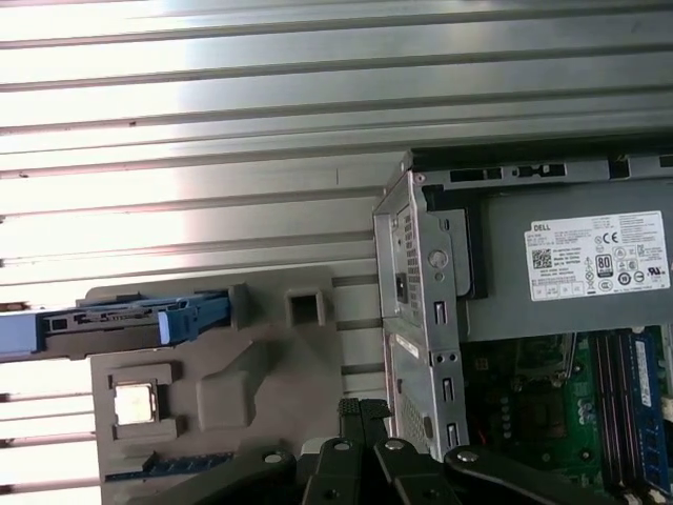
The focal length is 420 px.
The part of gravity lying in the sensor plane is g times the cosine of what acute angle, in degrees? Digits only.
86
